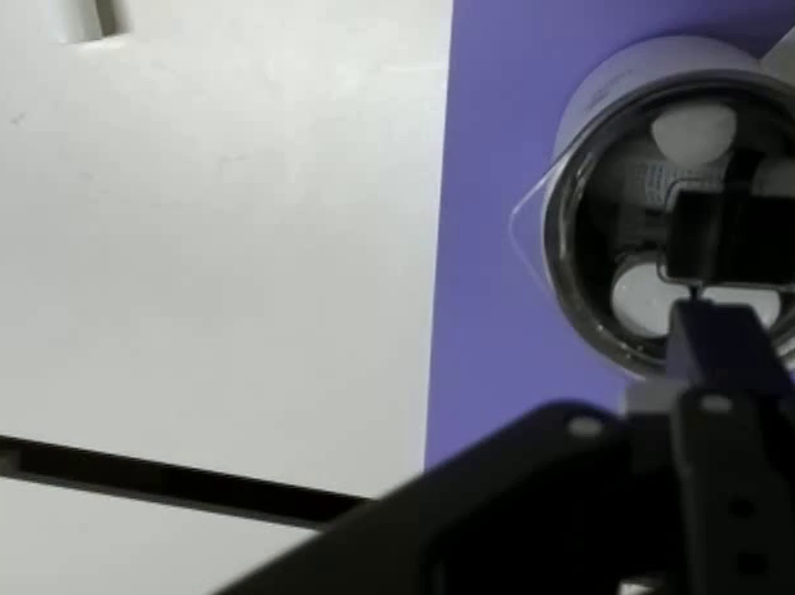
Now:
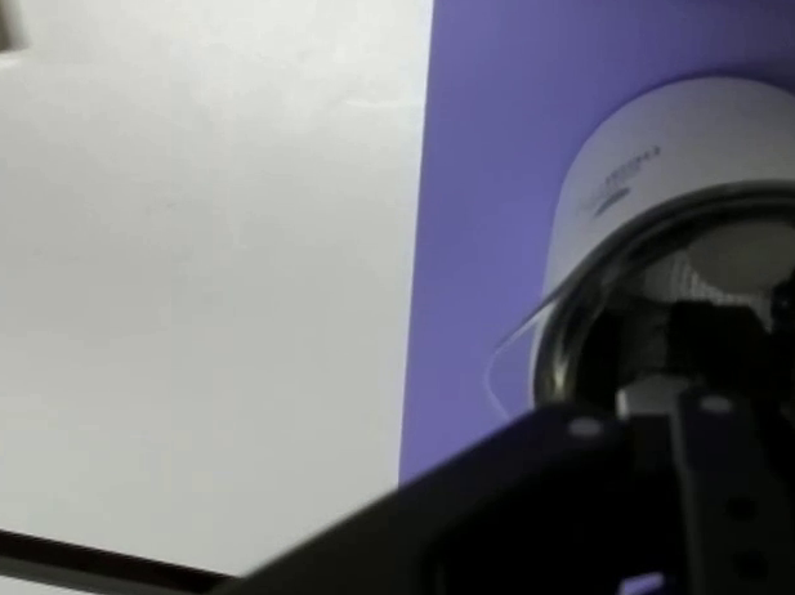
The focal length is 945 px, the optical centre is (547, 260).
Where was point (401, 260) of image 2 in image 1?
[429, 197]
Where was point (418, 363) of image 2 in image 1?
[444, 284]
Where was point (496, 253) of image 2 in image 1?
[506, 187]
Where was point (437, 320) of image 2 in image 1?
[459, 246]
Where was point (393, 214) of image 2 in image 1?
[423, 159]
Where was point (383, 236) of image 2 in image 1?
[415, 177]
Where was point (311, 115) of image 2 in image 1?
[357, 79]
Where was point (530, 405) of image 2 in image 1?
[542, 249]
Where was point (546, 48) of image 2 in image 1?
[543, 19]
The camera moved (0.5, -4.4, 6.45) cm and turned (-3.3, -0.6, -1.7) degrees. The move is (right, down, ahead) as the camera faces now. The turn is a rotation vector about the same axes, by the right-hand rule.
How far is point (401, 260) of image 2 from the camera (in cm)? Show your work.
Match in image 1: (429, 197)
Lens distortion: small
With the camera's turn undone = (429, 197) rotated by (3.3, 0.6, 1.7) degrees = (441, 139)
Parallax in y = 139 - 260 = -121 px
Pixels from centre = 139 - 260 = -121 px
Depth = (focal length * move down - pixels from centre * move ahead) / parallax = (945 * (-4.4) - (-121) * 6.45) / (-121) = (-4158 - (-780.45)) / (-121) = -3377.55 / (-121) = 27.9 cm
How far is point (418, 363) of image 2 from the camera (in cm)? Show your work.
Match in image 1: (444, 284)
Lens distortion: small
With the camera's turn undone = (444, 284) rotated by (3.3, 0.6, 1.7) degrees = (454, 227)
Parallax in y = 227 - 363 = -136 px
Pixels from centre = 227 - 260 = -33 px
Depth = (focal length * move down - pixels from centre * move ahead) / parallax = (945 * (-4.4) - (-33) * 6.45) / (-136) = (-4158 - (-212.85)) / (-136) = -3945.15 / (-136) = 29.0 cm
